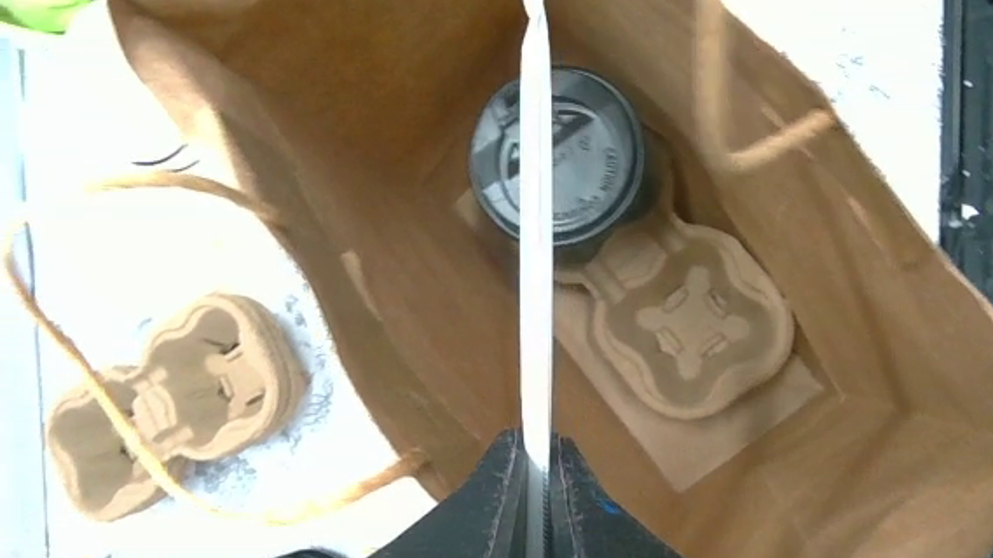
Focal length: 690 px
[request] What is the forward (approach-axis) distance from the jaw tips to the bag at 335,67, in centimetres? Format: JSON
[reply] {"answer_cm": 19.1}
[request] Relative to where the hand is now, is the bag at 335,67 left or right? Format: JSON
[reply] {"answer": "left"}
